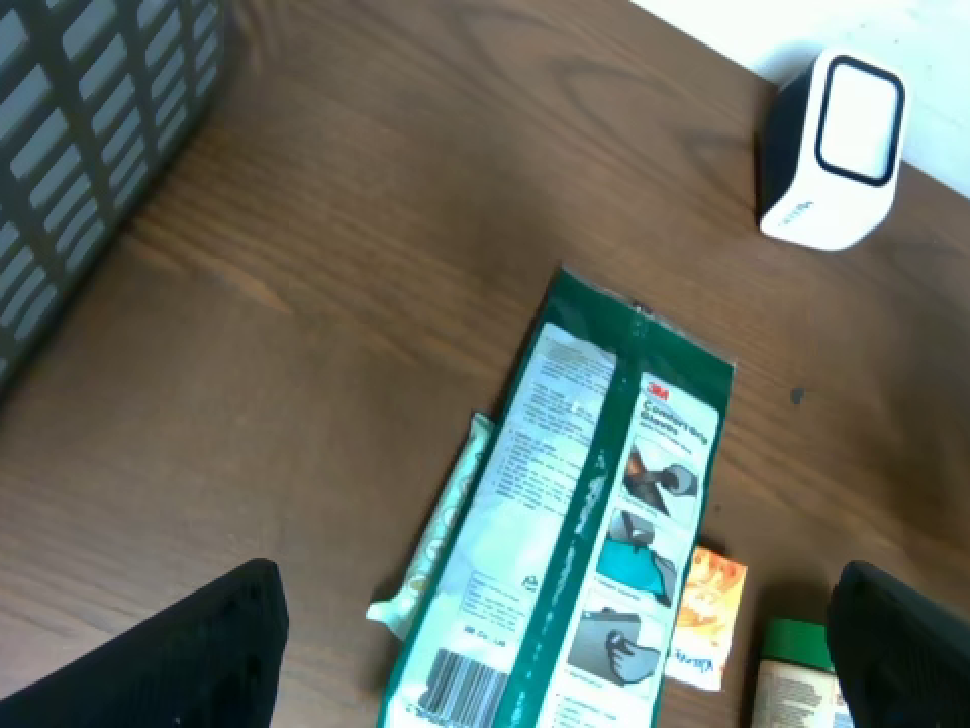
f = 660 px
1. Which vertical image direction gets the gripper out of the way of the green lid?
up
2. Is it more than 60 cm in a straight line from the gripper's fingertips to the packet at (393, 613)?
No.
3. Say the robot moves its gripper 30 cm forward in the direction it's pointing. Would the fingertips end up past where they'd be level with the green lid?
Yes.
4. To keep away from the green lid, should the gripper head left or head right?
left
5. Would the gripper fingertips undershoot the package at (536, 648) given a forward move of 40 cm?
No.
6. left or right: which way does the package go to reach the green lid?
right
